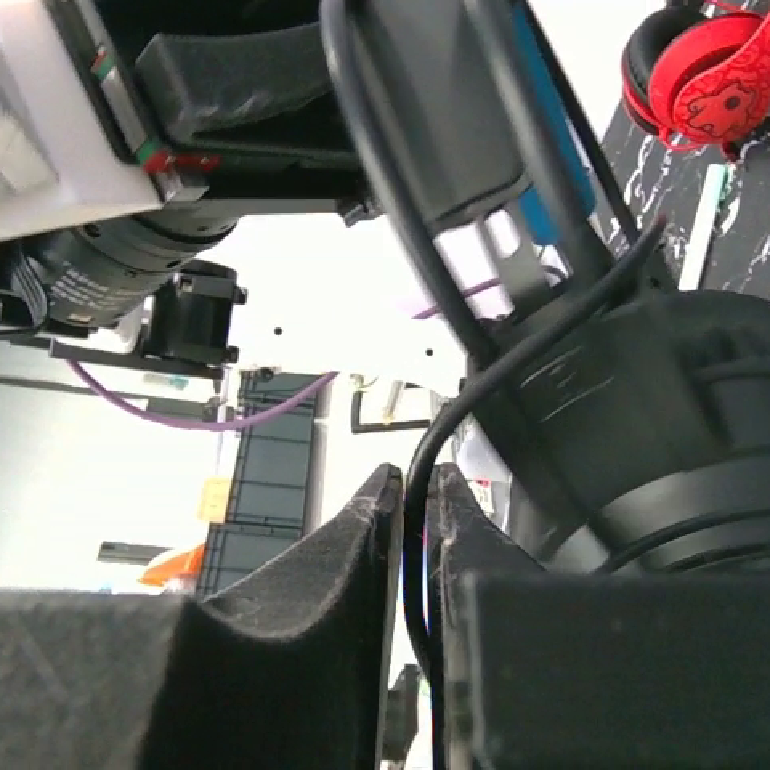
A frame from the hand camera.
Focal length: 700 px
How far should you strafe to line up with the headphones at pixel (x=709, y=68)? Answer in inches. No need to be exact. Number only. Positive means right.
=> 7
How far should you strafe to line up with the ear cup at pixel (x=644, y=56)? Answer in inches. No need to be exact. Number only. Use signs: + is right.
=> 6
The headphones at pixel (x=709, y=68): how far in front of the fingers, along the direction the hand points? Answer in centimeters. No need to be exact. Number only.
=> 34
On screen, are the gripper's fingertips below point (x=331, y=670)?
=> no
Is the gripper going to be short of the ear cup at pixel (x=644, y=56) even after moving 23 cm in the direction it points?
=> yes
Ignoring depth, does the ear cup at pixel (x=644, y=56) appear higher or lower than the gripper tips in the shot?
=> higher
